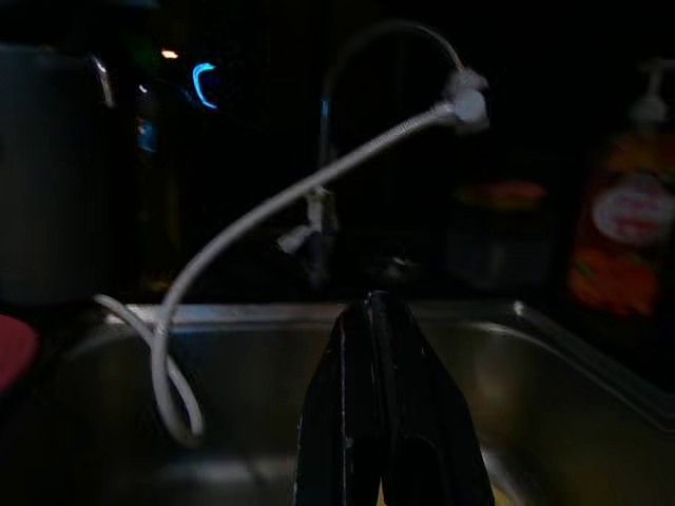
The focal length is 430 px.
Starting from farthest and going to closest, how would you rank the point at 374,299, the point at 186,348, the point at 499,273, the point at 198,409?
1. the point at 499,273
2. the point at 186,348
3. the point at 198,409
4. the point at 374,299

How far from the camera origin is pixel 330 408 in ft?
0.229

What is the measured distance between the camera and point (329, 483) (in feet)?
0.197

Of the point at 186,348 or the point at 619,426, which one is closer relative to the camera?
the point at 619,426

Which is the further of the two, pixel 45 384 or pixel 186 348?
pixel 186 348

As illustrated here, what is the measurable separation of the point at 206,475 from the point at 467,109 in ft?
1.614

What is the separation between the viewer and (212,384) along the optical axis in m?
0.483

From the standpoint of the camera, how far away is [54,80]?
1.261ft

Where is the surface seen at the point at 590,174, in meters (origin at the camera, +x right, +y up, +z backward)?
(0.298, 0.086, -0.495)

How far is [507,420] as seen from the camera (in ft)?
1.673

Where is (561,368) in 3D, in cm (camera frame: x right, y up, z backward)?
(24.3, -12.9, -45.3)

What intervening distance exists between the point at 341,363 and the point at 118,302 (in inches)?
18.43

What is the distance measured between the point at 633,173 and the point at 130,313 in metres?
0.572

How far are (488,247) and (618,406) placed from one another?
0.228m

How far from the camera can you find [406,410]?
0.219 feet

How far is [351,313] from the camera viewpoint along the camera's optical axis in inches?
3.61

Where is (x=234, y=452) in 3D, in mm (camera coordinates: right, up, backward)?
(-120, -244, -506)

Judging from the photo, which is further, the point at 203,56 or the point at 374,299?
the point at 203,56

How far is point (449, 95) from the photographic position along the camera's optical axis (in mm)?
432

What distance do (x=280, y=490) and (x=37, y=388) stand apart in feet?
0.931

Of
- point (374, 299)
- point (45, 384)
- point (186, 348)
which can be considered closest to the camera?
point (374, 299)

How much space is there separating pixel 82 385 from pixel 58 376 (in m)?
0.032

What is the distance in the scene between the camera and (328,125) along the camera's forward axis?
1.648 feet
